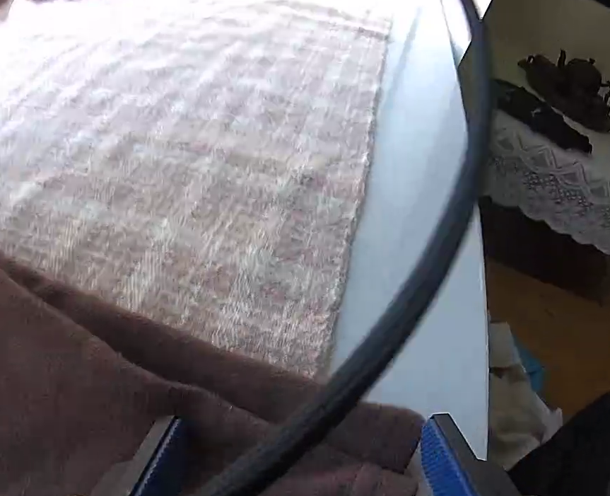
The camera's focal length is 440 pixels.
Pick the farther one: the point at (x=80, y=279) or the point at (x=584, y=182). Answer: Farther: the point at (x=584, y=182)
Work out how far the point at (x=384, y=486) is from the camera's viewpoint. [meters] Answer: Close to 0.108 m.
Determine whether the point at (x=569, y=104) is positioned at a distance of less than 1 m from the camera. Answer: yes
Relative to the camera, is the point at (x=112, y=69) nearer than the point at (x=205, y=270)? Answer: no
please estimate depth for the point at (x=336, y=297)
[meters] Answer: The camera is 0.162 m from the point at (x=336, y=297).
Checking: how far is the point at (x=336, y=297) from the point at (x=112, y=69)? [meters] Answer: Estimated: 0.220 m.
